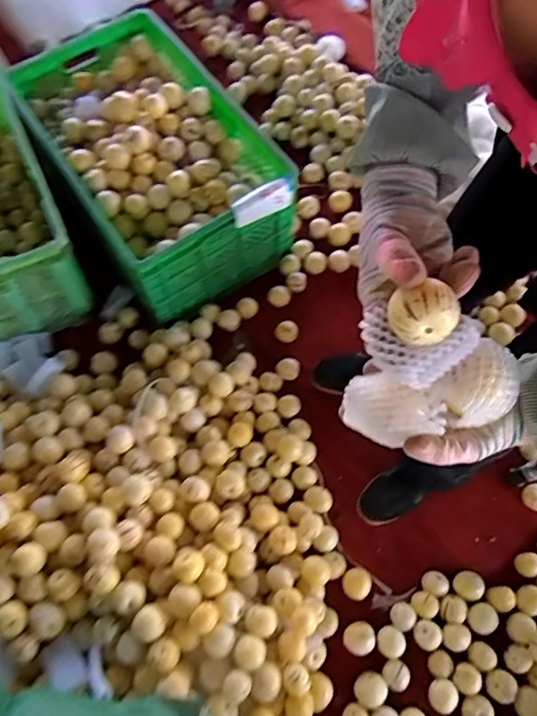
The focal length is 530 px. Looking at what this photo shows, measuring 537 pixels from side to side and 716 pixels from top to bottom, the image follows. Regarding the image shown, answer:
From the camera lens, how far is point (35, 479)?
0.981m

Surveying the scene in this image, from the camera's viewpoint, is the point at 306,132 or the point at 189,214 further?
the point at 306,132

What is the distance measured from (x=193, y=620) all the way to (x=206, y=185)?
0.876 m

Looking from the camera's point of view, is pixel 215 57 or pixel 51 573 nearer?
pixel 51 573

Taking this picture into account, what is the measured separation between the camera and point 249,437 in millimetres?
1105

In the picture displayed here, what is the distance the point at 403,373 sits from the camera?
0.377 m

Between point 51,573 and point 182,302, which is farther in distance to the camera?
point 182,302

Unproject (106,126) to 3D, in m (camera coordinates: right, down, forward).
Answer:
(-0.371, -0.531, 1.239)

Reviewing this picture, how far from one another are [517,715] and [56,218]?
49.85 inches

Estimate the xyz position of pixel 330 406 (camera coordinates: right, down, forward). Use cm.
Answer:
(13.6, 10.7, 115.8)

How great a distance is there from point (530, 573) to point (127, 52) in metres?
1.487

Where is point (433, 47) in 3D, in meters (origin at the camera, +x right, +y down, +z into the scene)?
(0.086, -0.162, 0.286)

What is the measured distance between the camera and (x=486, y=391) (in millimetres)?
382

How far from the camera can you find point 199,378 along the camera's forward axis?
1.141 meters

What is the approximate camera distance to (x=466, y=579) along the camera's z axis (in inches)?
39.31

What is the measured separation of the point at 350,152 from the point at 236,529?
3.325 feet

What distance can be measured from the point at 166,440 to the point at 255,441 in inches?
7.30

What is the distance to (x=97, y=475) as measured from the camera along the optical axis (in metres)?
1.001

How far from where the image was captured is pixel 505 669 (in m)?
0.936

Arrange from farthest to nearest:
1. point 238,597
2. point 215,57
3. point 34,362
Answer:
point 215,57
point 34,362
point 238,597

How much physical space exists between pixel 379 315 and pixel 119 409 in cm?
81.4

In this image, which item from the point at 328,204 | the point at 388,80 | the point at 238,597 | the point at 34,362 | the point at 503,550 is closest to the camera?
the point at 388,80

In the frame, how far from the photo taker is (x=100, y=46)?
4.487 feet
